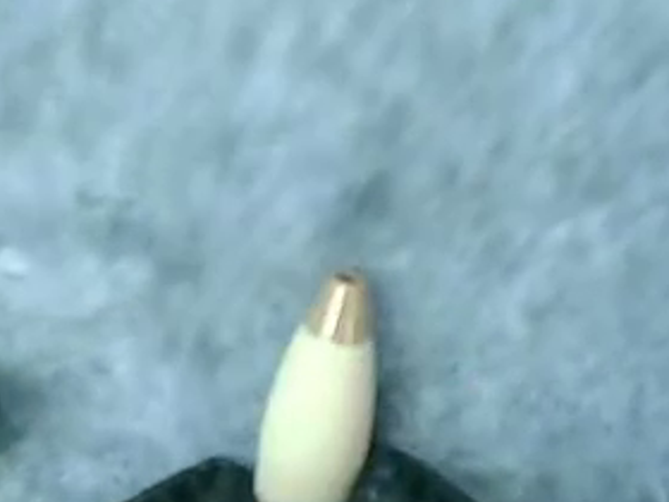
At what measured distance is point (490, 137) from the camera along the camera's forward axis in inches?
3.95

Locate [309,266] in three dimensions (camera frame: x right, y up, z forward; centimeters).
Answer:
(-0.2, -0.2, 10.6)

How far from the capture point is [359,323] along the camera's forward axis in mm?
105

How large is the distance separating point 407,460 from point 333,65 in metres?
0.04

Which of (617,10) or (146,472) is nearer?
(617,10)

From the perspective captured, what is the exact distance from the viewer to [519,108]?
0.325 feet

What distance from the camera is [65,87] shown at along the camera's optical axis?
0.10 meters

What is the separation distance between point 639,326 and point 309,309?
0.03m

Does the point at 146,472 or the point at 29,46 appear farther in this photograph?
the point at 146,472

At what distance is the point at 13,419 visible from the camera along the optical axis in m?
0.11

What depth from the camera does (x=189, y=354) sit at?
11.0cm

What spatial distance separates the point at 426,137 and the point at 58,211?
35 millimetres

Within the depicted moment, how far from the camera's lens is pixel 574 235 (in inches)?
4.13

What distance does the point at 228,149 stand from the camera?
0.10 m

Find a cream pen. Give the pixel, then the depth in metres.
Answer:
(314,407), 0.107 metres

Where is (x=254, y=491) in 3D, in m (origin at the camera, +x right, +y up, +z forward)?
(-0.008, -0.025, 0.112)
